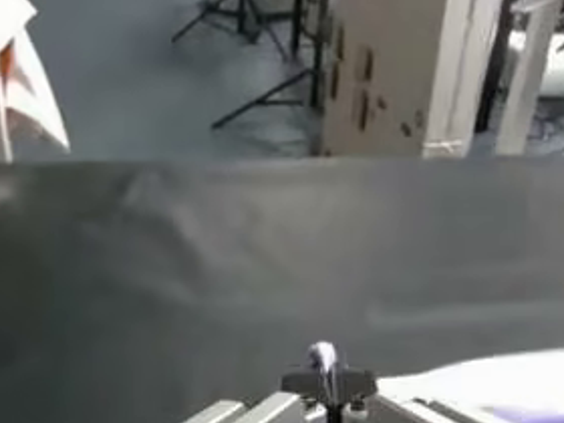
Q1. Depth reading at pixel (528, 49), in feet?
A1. ~5.0 feet

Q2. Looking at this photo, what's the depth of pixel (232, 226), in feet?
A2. ~1.5 feet

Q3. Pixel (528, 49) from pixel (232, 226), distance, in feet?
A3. ~4.2 feet

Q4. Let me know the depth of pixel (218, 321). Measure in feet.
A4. ~1.3 feet

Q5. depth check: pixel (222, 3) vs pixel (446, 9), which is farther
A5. Pixel (222, 3)

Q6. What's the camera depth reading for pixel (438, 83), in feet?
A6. ~4.3 feet

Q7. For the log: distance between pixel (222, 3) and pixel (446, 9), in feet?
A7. ~8.7 feet

